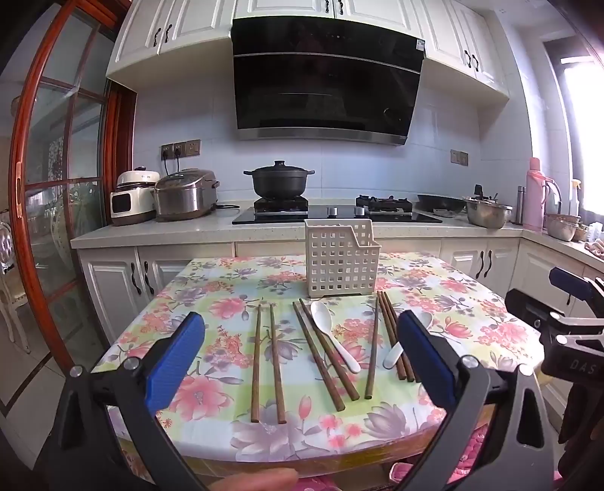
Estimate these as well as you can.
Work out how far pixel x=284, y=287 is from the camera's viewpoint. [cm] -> 52.0 centimeters
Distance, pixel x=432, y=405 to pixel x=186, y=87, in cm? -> 162.9 centimeters
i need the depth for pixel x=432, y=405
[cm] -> 19.6 centimeters
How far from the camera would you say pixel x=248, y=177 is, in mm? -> 1211 millimeters
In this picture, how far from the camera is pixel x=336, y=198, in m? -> 1.279 meters
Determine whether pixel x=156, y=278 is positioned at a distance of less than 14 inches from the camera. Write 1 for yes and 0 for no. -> 0
